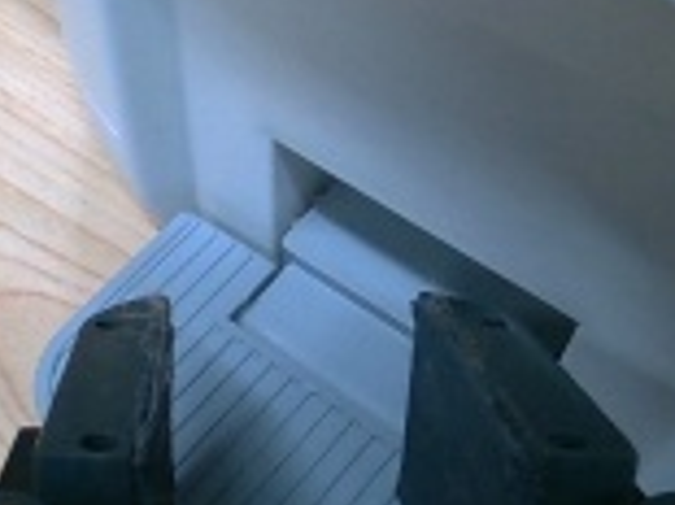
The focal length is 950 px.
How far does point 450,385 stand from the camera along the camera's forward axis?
0.088 metres

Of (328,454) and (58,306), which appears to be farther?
(58,306)

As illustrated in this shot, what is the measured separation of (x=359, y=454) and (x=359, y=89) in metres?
0.038

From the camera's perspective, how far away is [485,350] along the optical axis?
0.088 m

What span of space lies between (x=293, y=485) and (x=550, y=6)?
53 mm

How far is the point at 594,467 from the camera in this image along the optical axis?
71 mm

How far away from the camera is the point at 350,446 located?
10.1 centimetres

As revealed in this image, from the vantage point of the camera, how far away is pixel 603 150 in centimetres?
8.1

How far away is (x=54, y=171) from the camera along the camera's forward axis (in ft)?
0.498

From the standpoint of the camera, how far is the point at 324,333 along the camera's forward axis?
11.3cm

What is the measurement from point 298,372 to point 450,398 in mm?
25

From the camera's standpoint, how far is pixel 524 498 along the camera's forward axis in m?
0.072

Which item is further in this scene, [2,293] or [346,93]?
[2,293]

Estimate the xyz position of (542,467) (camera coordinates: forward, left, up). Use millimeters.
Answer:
(71, -15, -16)

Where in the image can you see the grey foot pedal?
[276, 481]

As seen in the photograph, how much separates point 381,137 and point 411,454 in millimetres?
32

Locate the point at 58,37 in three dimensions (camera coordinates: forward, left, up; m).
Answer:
(0.172, 0.051, 0.039)

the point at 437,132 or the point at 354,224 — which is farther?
the point at 354,224
